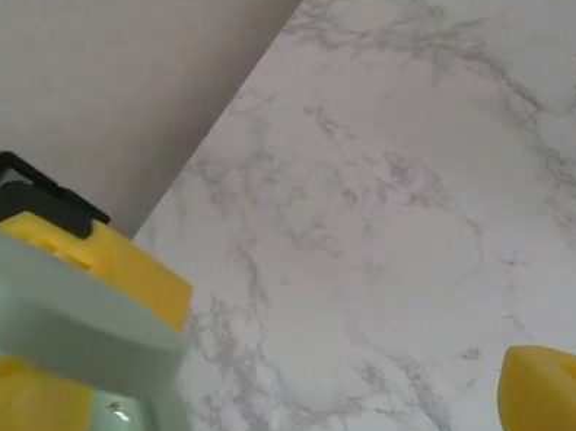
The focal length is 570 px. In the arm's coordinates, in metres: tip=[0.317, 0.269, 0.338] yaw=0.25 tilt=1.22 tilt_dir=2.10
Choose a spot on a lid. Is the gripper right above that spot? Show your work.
Lid: pixel (31, 299)
Where the gripper would land: below the image
Offset right in the image ~ -0.016 m
Offset up in the image ~ 0.002 m
Image right, in the arm's axes = (cos(yaw), sin(yaw)) = (cos(0.25), sin(0.25)) = (0.969, 0.247)
Image up, in the arm's axes = (-sin(yaw), cos(yaw)) = (-0.247, 0.969)
Move = offset right * image right + offset up * image up = -0.016 * (0.969, 0.247) + 0.002 * (-0.247, 0.969) = (-0.016, -0.002) m
Target = tip + move = (0.317, 0.269) + (-0.016, -0.002) = (0.301, 0.267) m
Distance to move = sqrt((-0.016)**2 + (-0.002)**2) = 0.016 m
Lined up (within 0.02 m)? 0.016 < 0.02, so yes
